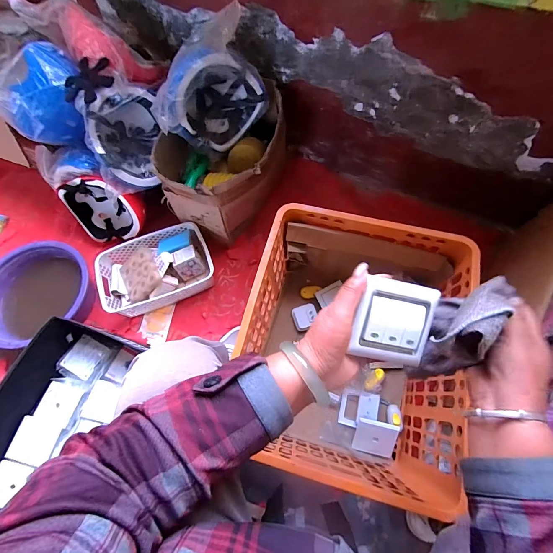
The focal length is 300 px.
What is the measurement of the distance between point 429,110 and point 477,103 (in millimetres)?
95

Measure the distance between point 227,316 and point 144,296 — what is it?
0.231 m

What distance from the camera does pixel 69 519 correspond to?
0.199 metres

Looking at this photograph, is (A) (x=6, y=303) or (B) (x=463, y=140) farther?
(A) (x=6, y=303)

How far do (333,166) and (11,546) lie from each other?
1009 mm

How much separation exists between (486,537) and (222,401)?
0.845 feet

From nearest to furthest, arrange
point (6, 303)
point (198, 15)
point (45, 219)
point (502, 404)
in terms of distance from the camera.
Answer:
point (502, 404)
point (198, 15)
point (6, 303)
point (45, 219)

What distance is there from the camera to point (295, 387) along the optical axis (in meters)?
0.287

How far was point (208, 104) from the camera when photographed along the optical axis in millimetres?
817

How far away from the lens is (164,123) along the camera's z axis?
669mm

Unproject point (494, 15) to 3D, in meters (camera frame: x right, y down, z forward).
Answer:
(0.380, -0.456, 0.531)

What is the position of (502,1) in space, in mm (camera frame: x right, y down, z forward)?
(377, -458, 507)

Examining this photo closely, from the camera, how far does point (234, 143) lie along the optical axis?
82.1 centimetres

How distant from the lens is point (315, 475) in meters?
0.456

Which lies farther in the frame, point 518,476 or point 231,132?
point 231,132

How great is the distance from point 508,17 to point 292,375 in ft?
2.313

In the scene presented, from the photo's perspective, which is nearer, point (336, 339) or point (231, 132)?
point (336, 339)

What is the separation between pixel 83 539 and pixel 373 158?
0.992 meters

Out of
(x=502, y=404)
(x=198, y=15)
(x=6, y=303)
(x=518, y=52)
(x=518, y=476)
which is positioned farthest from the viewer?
(x=6, y=303)

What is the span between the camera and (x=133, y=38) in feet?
2.786

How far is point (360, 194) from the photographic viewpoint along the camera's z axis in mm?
1000

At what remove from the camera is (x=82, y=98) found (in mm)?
668

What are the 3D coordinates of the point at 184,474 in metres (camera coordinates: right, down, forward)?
(-0.078, 0.167, 0.257)
